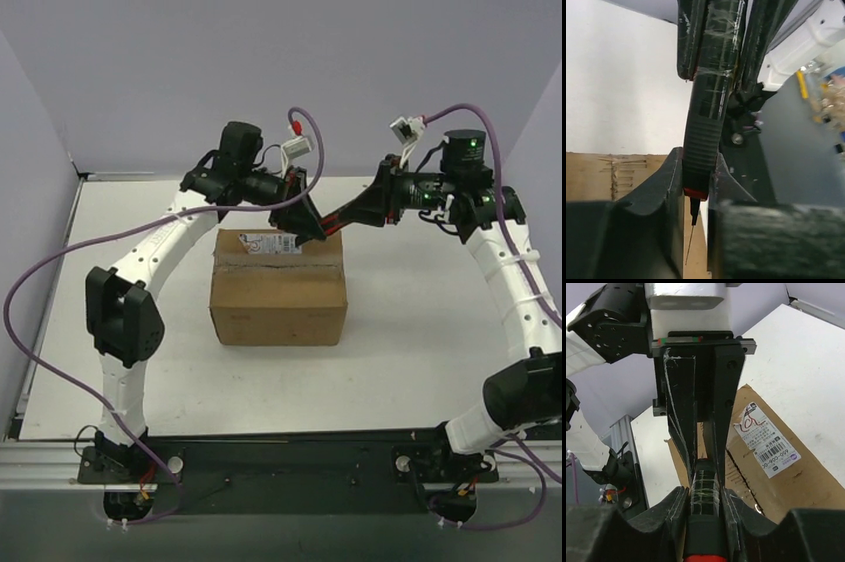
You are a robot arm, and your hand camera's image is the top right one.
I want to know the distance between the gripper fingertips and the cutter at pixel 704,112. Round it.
Around 5 centimetres.
